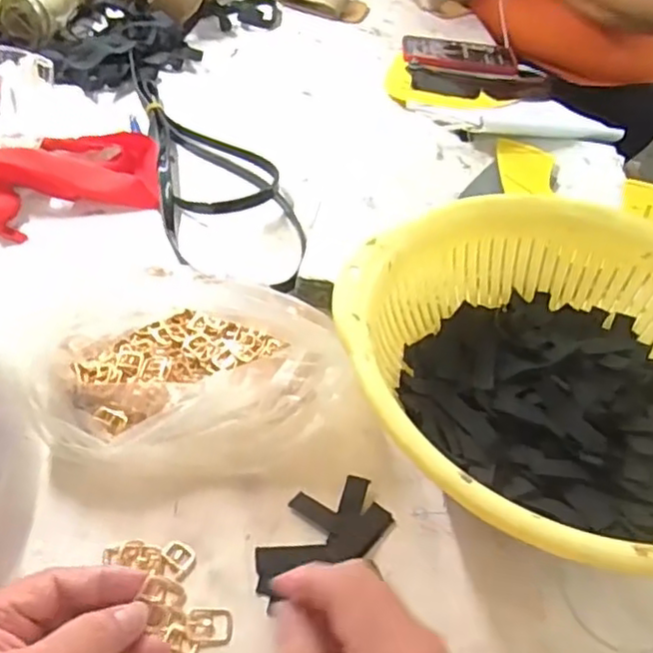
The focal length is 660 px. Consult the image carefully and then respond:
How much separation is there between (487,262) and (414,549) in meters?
0.221

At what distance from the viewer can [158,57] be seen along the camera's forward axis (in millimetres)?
822

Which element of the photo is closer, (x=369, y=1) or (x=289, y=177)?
(x=289, y=177)

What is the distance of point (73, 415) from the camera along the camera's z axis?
42.6 centimetres

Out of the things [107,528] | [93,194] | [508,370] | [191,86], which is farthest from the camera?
[191,86]

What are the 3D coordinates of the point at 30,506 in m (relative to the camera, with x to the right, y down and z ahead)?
(-0.183, 0.111, 0.409)

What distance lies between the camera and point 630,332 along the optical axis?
1.622 feet

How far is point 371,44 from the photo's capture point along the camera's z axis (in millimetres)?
913

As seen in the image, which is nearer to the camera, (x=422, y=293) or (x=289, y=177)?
(x=422, y=293)

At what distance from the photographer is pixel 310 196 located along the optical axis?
64.6cm

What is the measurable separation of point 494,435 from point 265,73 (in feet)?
1.949

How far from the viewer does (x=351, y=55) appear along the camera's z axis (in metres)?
0.892

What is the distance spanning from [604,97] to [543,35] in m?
0.149

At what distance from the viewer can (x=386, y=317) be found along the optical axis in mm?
449

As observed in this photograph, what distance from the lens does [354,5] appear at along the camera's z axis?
3.240ft

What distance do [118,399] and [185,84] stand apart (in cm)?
49.0

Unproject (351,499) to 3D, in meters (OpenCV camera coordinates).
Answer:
(0.016, 0.112, 0.427)

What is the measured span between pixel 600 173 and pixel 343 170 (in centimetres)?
26.3

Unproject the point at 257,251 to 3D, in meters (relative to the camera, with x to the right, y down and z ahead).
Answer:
(-0.061, -0.066, 0.584)

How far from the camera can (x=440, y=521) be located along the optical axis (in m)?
0.425

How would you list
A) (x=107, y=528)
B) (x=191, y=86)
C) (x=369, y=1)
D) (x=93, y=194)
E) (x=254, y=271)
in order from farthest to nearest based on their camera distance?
(x=369, y=1), (x=191, y=86), (x=93, y=194), (x=254, y=271), (x=107, y=528)

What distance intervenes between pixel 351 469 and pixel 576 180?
1.338 feet

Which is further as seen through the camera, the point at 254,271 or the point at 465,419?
the point at 254,271
